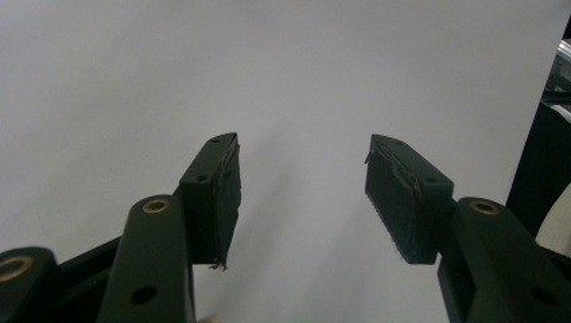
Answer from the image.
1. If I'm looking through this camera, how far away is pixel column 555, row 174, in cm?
30.0 cm
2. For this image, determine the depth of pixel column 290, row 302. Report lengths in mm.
139 mm
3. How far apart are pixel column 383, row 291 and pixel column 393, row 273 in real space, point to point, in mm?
11 mm
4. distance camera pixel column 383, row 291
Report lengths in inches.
5.9 in
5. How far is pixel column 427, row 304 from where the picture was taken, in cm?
15.2 cm
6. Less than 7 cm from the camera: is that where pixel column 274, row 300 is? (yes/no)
No
